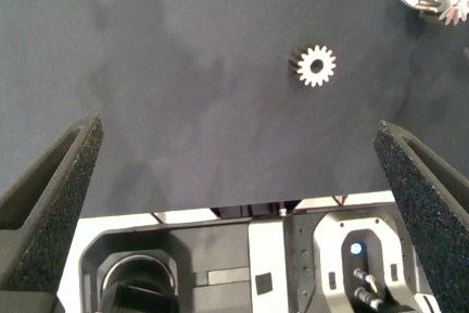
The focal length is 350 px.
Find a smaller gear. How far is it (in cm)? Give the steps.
Location: (312, 60)
Opposite edges: (290, 69), (334, 63)
Apparent span = √((334 - 290)² + (69 - 63)²) = 44 px
True span ≈ 4.4 cm
Depth = focal length · true span / apparent span = 350 · 4.4 / 44 = 35.0 cm
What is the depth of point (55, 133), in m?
0.361
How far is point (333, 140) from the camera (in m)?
0.424
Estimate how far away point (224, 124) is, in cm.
39.1
